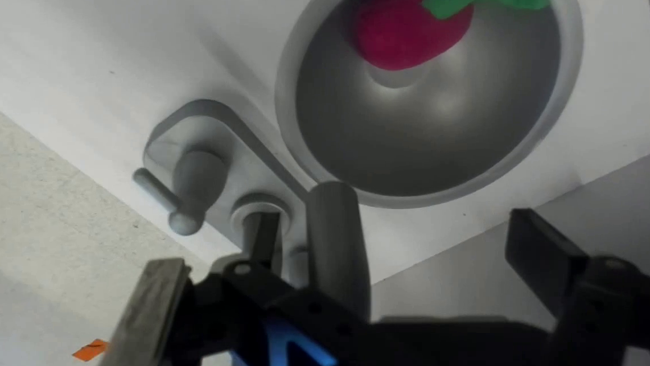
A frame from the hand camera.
Range to pixel (602, 129)? Answer in centimetres. A rough figure will do.
26 centimetres.
Which one's nearer, pixel (376, 133) or pixel (100, 353)?
Pixel (376, 133).
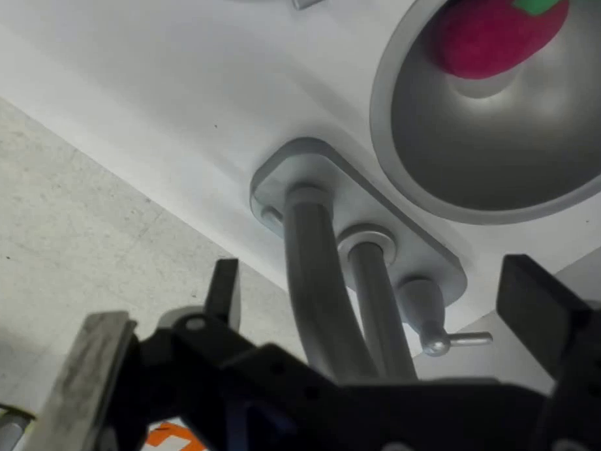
Range to pixel (367, 288)? Answer in centimetres. A rough figure will do.
25 centimetres.
Which one's nearer, pixel (572, 295) or pixel (54, 61)?
Pixel (572, 295).
